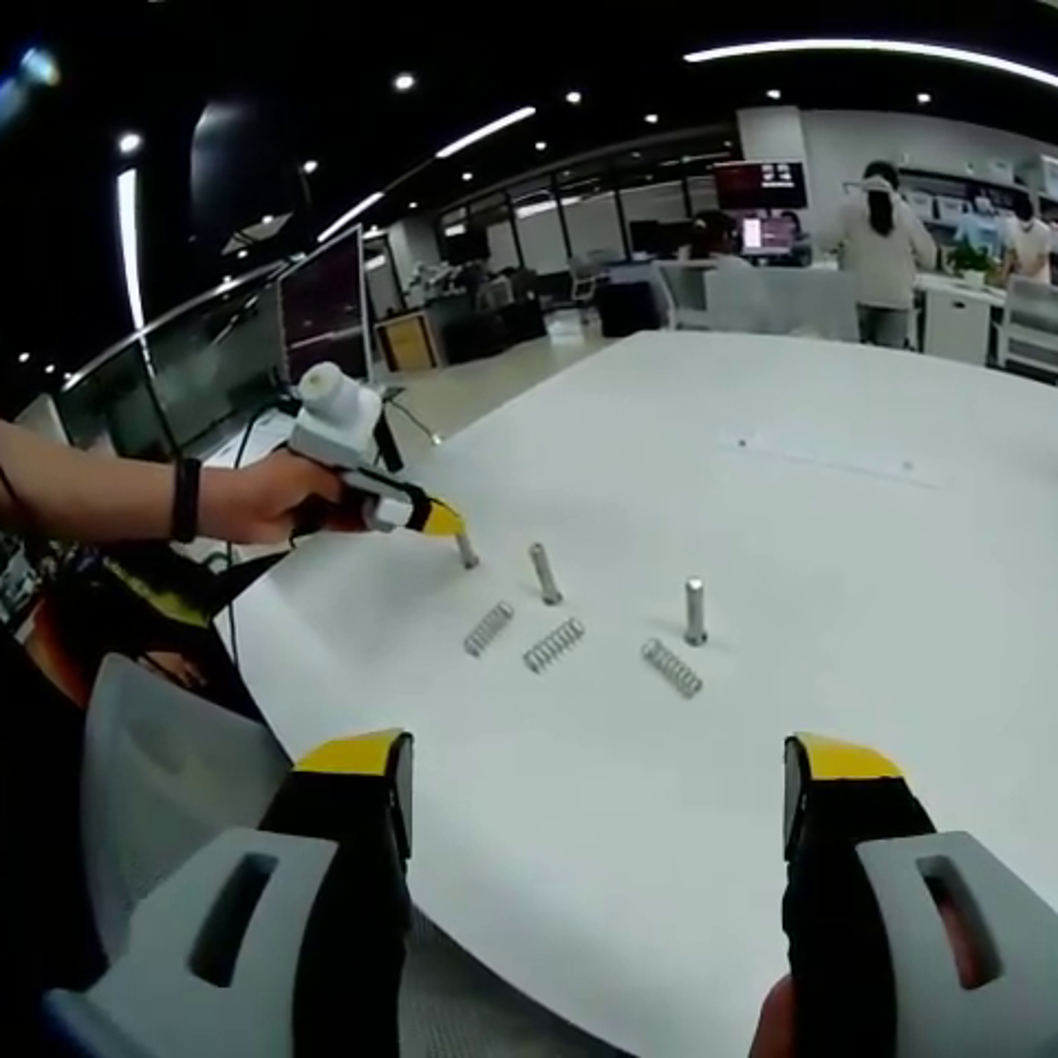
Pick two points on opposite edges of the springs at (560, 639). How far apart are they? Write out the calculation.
Physical size ~ 5.7 cm
Endpoints: (526, 667), (581, 623)
Size in pixels = sqrt((581 - 526)**2 + (667 - 623)**2) = 70 px
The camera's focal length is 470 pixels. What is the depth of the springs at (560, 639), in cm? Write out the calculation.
Distance = focal length * physical size / size in pixels = 470 * 5.7 / 70 = 38.3 cm
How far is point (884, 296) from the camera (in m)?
1.84
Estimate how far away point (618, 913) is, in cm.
19.1
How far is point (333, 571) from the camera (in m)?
0.51
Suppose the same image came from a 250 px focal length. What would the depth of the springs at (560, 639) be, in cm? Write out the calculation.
Distance = focal length * physical size / size in pixels = 250 * 5.7 / 70 = 20.4 cm
